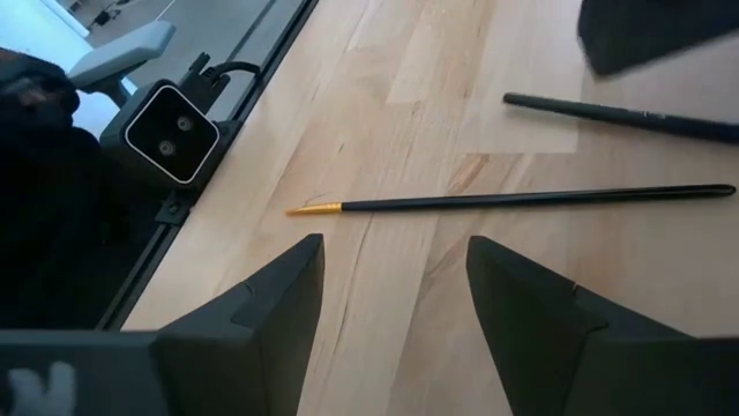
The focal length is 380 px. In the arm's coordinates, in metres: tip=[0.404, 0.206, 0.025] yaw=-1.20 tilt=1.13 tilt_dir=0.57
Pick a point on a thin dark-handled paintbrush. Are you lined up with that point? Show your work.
Thin dark-handled paintbrush: at (696, 191)
Where the gripper would land, going straight down: (429, 313)
Gap right in the image ≈ 0.089 m
Gap up in the image ≈ 0.021 m
Image right, in the arm's axes = (cos(yaw), sin(yaw)) = (cos(-1.20), sin(-1.20)) = (0.362, -0.932)
Image up, in the arm's axes = (-sin(yaw), cos(yaw)) = (0.932, 0.362)
Move = gap right * image right + gap up * image up = 0.089 * (0.362, -0.932) + 0.021 * (0.932, 0.362) = (0.052, -0.075) m
New position = tip + move = (0.404, 0.206) + (0.052, -0.075) = (0.456, 0.131) m
Length of the move = sqrt(0.052^2 + (-0.075)^2) = 0.091 m
Lined up (within 0.02 m)? 0.091 >= 0.02, so no
